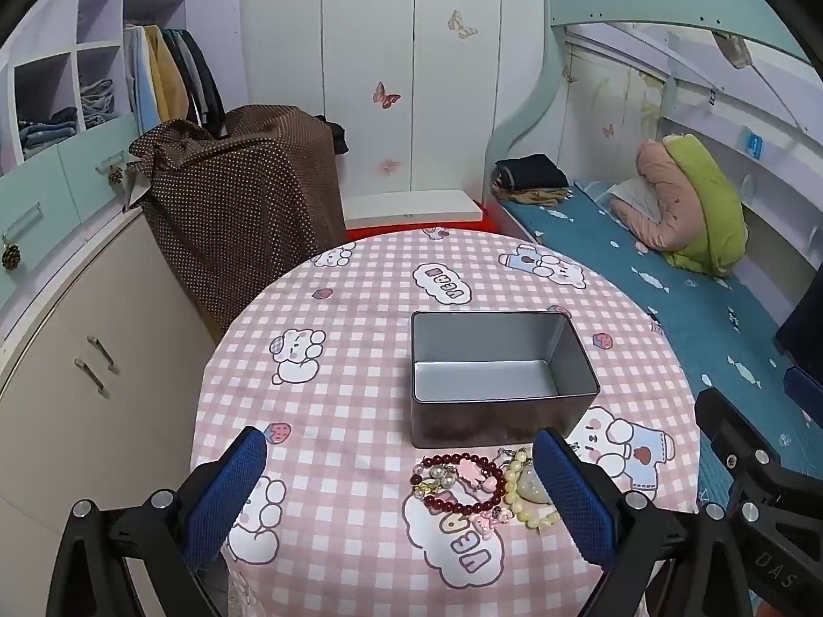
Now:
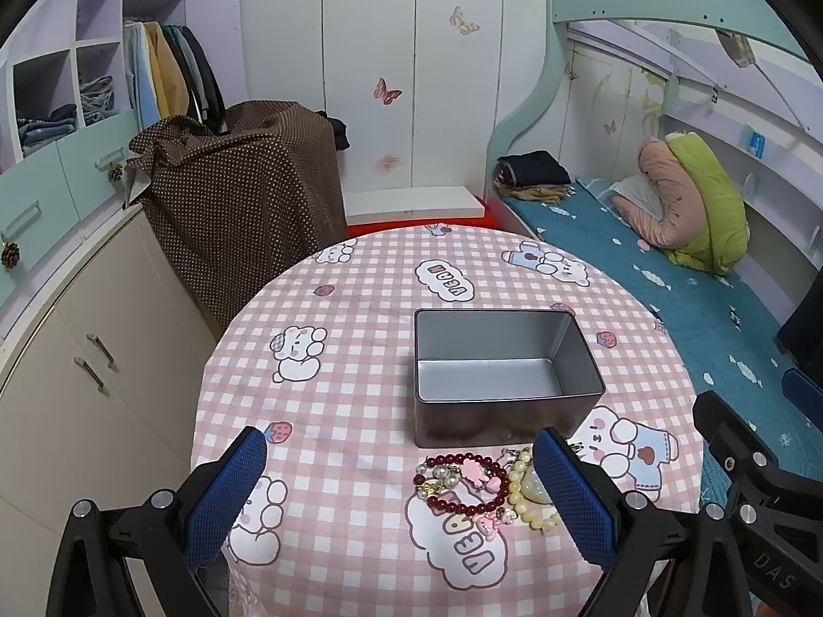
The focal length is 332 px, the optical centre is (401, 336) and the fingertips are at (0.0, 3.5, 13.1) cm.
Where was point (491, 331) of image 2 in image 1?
[487, 333]
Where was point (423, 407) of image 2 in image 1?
[420, 408]
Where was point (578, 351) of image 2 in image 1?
[574, 353]
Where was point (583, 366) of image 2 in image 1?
[579, 367]
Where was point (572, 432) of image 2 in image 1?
[568, 432]
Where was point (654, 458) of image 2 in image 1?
[650, 458]
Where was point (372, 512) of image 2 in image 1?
[370, 511]
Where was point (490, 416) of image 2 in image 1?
[487, 417]
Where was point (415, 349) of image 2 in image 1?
[412, 351]
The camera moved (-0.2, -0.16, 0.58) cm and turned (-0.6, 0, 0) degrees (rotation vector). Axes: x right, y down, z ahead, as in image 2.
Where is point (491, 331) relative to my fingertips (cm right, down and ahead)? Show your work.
Match in image 1: (487, 333)
Lens distortion: small
With the camera's turn undone = (487, 333) rotated by (0.6, 0, 0) degrees = (487, 330)
Disparity in x = 487 − 491 = -4 px, too small to triangulate
Depth ≈ 29.3 cm
Right of the camera ≈ 8.2 cm
Down from the camera ≈ -0.5 cm
Offset = (right, down, depth) − fingertips = (8.2, -0.5, 29.3) − (0.0, 3.5, 13.1) = (8.2, -4.0, 16.2) cm
Between the fingers? no
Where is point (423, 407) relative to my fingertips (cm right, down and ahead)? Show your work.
Match in image 1: (420, 408)
Lens distortion: small
With the camera's turn undone = (420, 408) rotated by (0.6, 0, 0) degrees = (420, 404)
Disparity in x = 420 − 423 = -3 px, too small to triangulate
Depth ≈ 21.7 cm
Right of the camera = (x − centre x) × depth ÷ focal length = (423 − 401) × 21.7 ÷ 332 = 1.4 cm
Down from the camera = (y − centre y) × depth ÷ focal length = (407 − 336) × 21.7 ÷ 332 = 4.6 cm
Offset = (right, down, depth) − fingertips = (1.4, 4.6, 21.7) − (0.0, 3.5, 13.1) = (1.4, 1.1, 8.6) cm
Between the fingers? no
